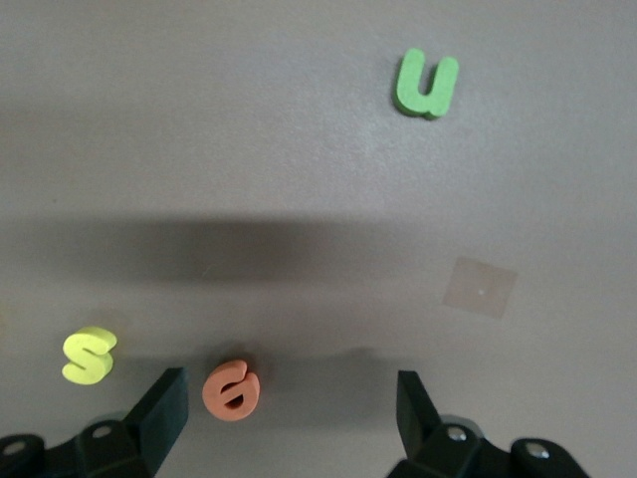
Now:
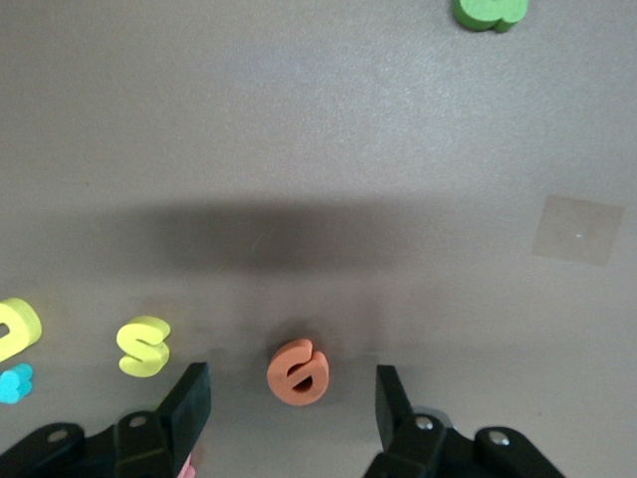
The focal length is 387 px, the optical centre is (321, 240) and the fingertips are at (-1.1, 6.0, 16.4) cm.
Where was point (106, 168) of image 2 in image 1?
[75, 189]
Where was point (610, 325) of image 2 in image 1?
[503, 369]
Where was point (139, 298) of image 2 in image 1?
[90, 309]
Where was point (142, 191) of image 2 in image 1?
[106, 213]
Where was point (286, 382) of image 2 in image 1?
[219, 398]
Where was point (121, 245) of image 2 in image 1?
[79, 258]
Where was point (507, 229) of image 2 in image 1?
[423, 281]
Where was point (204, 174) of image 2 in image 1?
[166, 205]
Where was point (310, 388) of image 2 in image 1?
[240, 406]
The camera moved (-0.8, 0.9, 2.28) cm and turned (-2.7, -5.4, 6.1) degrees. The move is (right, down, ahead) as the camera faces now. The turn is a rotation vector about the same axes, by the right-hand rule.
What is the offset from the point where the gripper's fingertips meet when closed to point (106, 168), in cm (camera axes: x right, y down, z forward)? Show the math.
In image 1: (75, 189)
Lens distortion: small
Corrected for the turn = (75, 189) rotated by (2.7, 5.4, -6.1) degrees = (118, 197)
Parallax in y = 197 - 168 = 29 px
Pixels from centre = 197 - 240 = -43 px
Depth = (focal length * move down - pixels from centre * move ahead) / parallax = (387 * 0.9 - (-43) * 2.28) / 29 = (348.3 - (-98.04)) / 29 = 446.34 / 29 = 15.4 cm
Right of the camera = (x - centre x) * depth / focal length = (106 - 321) * 15.4 / 387 = -8.6 cm
Down from the camera = (y - centre y) * depth / focal length = (168 - 240) * 15.4 / 387 = -2.9 cm
Offset = (right, down, depth) - fingertips = (-8.6, -2.9, 15.4) - (-1.1, 6.0, 16.4) = (-7.5, -8.9, -1.0) cm
Between the fingers? no
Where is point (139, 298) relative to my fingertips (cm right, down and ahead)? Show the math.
In image 1: (90, 309)
Lens distortion: small, but the shift is too small to rely on once the turn is undone
Depth: about 16.5 cm
Right of the camera = (x - centre x) * depth / focal length = (139 - 321) * 16.5 / 387 = -7.8 cm
Down from the camera = (y - centre y) * depth / focal length = (298 - 240) * 16.5 / 387 = 2.5 cm
Offset = (right, down, depth) - fingertips = (-7.8, 2.5, 16.5) - (-1.1, 6.0, 16.4) = (-6.7, -3.5, 0.1) cm
Between the fingers? no
